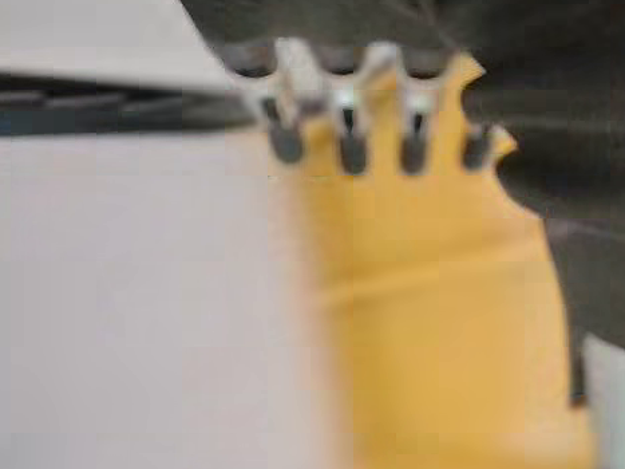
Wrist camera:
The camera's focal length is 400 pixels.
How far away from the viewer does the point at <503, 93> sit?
Estimated at 7 centimeters.
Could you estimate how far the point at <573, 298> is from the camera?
About 9 centimeters from the camera.
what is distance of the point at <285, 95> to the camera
15 centimeters from the camera.
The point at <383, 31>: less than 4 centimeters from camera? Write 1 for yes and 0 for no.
0
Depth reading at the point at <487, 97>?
The point at <487, 97> sits about 7 centimeters away.
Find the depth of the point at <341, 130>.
It's 16 centimeters away.
